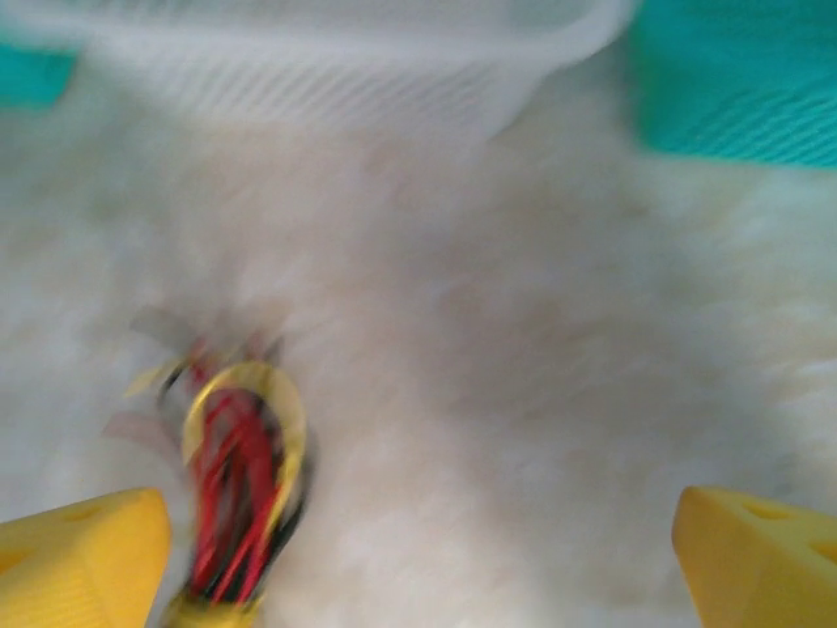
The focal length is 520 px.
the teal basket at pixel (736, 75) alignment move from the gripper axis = 11.5 cm to the right and 7.2 cm up
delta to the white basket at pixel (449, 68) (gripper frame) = 1.1 cm to the right, 7.4 cm up and 14.3 cm forward
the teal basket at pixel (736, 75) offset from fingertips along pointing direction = 13.4 cm
